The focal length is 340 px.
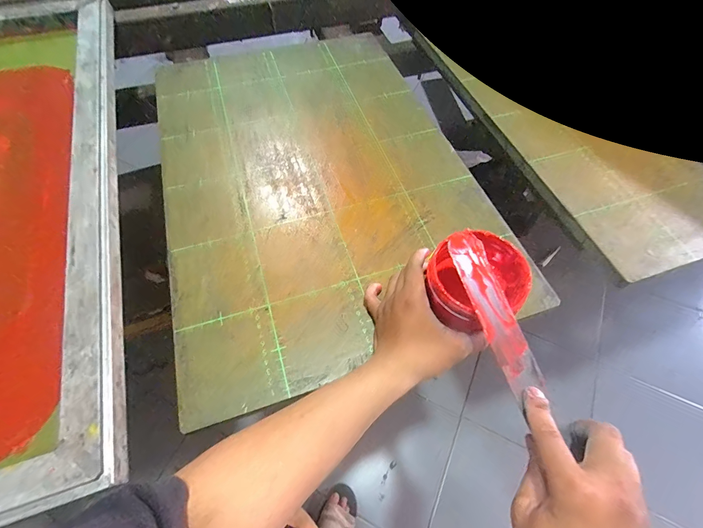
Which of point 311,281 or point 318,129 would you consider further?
point 318,129

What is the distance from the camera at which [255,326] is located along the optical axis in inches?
13.81

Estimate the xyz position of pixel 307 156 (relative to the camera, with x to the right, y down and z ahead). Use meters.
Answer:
(-0.063, -0.153, 0.478)

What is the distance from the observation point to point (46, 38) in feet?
1.73

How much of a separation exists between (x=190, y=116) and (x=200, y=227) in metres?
0.21

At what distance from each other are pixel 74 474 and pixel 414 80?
2.892ft

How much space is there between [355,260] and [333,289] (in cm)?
4.4

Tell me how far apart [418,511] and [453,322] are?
3.350 ft

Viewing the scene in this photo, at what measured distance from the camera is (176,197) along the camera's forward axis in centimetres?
44.3

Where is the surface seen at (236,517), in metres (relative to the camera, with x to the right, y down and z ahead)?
(-0.074, 0.163, 0.216)

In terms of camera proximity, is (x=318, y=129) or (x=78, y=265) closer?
(x=78, y=265)

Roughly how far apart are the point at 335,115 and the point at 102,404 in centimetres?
46.2

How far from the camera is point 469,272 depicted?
287 mm

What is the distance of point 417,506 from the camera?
1.04 meters

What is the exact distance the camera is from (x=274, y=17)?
63.8cm

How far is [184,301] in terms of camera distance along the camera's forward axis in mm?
362

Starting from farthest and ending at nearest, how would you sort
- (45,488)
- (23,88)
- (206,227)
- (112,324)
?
1. (23,88)
2. (206,227)
3. (112,324)
4. (45,488)

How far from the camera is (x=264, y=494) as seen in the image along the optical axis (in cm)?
22.7

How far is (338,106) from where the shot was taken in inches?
20.91

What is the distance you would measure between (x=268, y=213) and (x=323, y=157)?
12.2cm

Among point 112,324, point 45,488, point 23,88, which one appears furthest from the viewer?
point 23,88

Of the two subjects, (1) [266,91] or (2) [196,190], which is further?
(1) [266,91]

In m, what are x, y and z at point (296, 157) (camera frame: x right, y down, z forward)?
(-0.078, -0.151, 0.475)
